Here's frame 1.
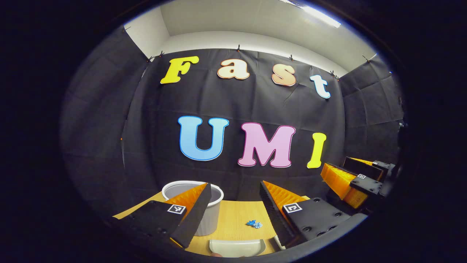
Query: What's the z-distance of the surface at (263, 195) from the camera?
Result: 4 inches
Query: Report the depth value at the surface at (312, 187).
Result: 27 inches
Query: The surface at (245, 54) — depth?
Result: 30 inches
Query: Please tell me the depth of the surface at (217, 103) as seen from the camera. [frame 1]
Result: 28 inches
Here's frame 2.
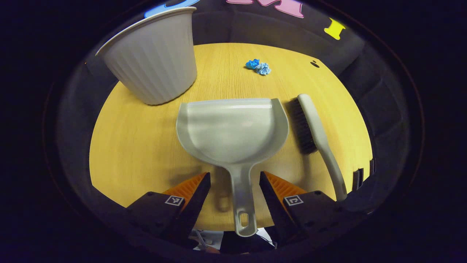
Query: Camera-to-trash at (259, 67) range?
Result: 10 inches
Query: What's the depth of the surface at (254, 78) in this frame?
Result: 10 inches
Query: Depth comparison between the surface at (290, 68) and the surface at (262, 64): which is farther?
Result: The surface at (290, 68)
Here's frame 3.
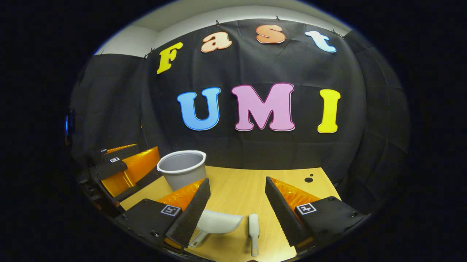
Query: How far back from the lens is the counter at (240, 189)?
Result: 22 inches
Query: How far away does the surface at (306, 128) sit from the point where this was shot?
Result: 24 inches
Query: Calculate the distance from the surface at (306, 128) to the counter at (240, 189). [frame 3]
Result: 22 inches
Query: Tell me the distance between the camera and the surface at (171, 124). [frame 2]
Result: 8 inches
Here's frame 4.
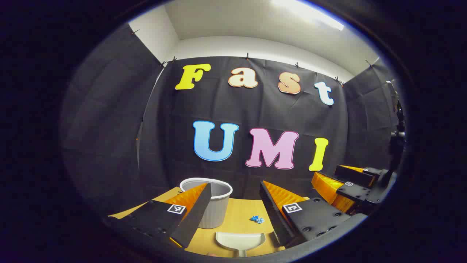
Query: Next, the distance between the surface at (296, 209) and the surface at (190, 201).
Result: 4 inches
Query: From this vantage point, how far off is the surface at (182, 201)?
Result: 3 inches
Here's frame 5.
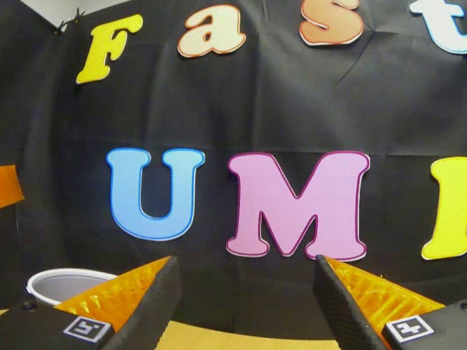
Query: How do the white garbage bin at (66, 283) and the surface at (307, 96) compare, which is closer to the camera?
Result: The white garbage bin at (66, 283)
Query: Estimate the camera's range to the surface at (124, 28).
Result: 35 inches
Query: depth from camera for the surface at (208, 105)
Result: 29 inches
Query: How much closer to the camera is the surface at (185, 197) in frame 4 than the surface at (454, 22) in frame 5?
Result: 17 inches
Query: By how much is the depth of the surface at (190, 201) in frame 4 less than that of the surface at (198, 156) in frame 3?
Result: 18 inches
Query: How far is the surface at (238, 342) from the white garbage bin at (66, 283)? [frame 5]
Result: 19 inches
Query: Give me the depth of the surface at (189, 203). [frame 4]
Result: 3 inches
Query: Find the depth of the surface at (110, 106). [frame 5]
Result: 33 inches
